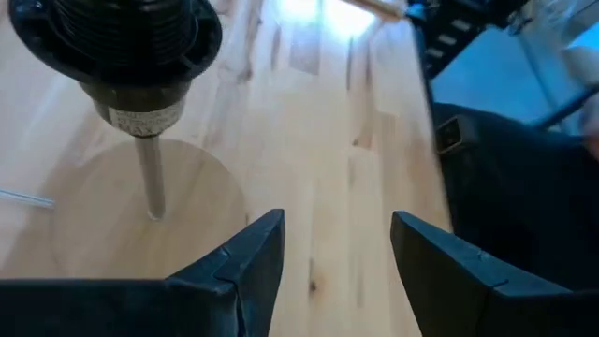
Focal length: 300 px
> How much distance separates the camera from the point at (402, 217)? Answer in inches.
3.7
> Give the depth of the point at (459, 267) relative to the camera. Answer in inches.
2.5
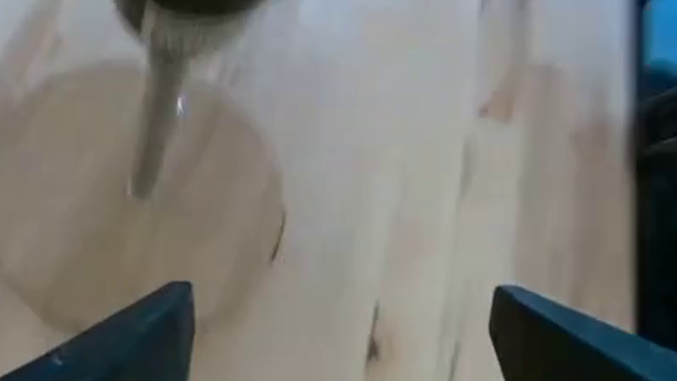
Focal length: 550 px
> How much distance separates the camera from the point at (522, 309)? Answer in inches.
3.6
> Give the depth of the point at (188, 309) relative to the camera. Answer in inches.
3.8
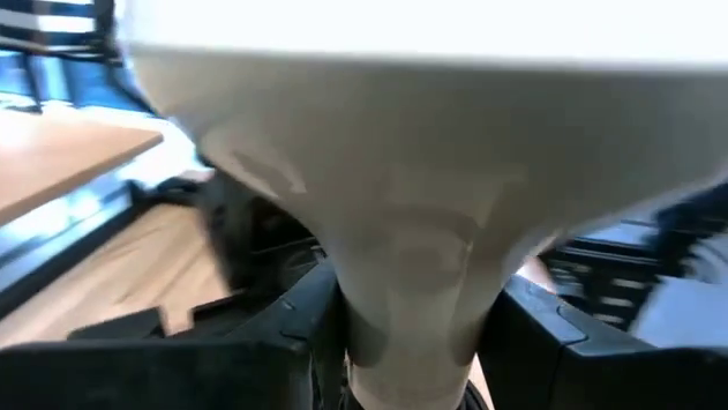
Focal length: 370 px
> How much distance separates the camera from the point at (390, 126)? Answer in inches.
1.9
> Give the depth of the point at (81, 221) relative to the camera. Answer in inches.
20.6
